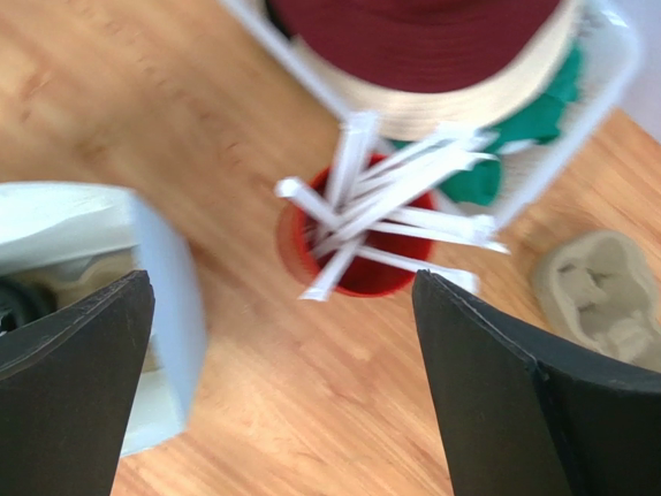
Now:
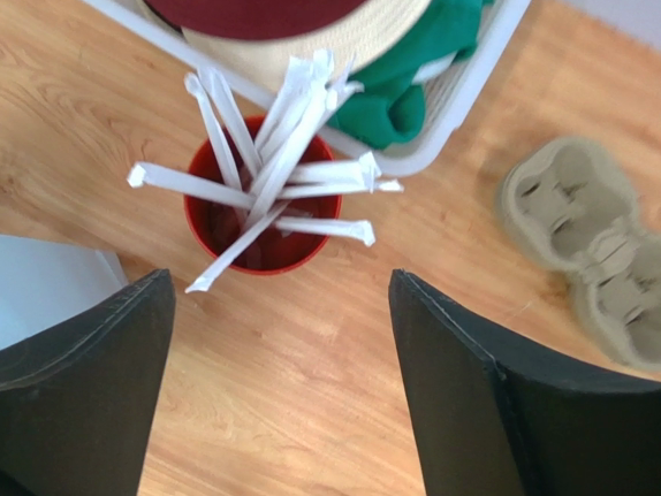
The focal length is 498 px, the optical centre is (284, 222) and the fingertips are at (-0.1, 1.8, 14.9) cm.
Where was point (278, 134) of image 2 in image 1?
[391, 174]
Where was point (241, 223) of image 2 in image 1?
[317, 241]
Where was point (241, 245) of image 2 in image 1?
[337, 264]
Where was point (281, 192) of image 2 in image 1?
[373, 225]
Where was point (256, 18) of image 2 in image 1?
[386, 67]
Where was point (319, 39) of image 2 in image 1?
[438, 100]
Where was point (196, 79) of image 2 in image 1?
[361, 118]
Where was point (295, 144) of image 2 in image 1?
[409, 188]
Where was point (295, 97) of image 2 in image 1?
[428, 150]
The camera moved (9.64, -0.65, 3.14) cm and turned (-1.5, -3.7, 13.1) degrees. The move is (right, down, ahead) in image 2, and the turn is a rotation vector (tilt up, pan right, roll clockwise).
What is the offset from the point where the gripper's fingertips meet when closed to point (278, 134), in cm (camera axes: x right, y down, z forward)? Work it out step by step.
Match in image 1: (391, 174)
Lens distortion: small
Corrected for the turn = (391, 174) rotated by (1.5, 3.7, -13.1) degrees = (410, 133)
Disparity in x = 410 - 278 = 132 px
Pixels from centre = 410 - 284 = 126 px
Depth = (focal length * move right - pixels from centre * move ahead) / disparity = (498 * 9.64 - 126 * 3.14) / 132 = (4800.72 - 395.64) / 132 = 4405.08 / 132 = 33.4 cm
Right of the camera = (x - centre x) * depth / focal length = (278 - 284) * 33.4 / 498 = -0.4 cm
Down from the camera = (y - centre y) * depth / focal length = (134 - 222) * 33.4 / 498 = -5.9 cm
Offset = (right, down, depth) - fingertips = (-0.4, -5.9, 33.4) - (-0.1, 1.8, 14.9) = (-0.3, -7.7, 18.5) cm
Would the fingertips close on that exact spot? no
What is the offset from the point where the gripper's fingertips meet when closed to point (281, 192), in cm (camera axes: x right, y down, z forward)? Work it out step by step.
Match in image 1: (373, 225)
Lens distortion: small
Corrected for the turn = (373, 225) rotated by (1.5, 3.7, -13.1) degrees = (403, 188)
Disparity in x = 403 - 281 = 122 px
Pixels from centre = 403 - 284 = 119 px
Depth = (focal length * move right - pixels from centre * move ahead) / disparity = (498 * 9.64 - 119 * 3.14) / 122 = (4800.72 - 373.66) / 122 = 4427.06 / 122 = 36.3 cm
Right of the camera = (x - centre x) * depth / focal length = (281 - 284) * 36.3 / 498 = -0.2 cm
Down from the camera = (y - centre y) * depth / focal length = (192 - 222) * 36.3 / 498 = -2.2 cm
Offset = (right, down, depth) - fingertips = (-0.2, -2.2, 36.3) - (-0.1, 1.8, 14.9) = (-0.1, -4.0, 21.4) cm
Would the fingertips close on that exact spot? no
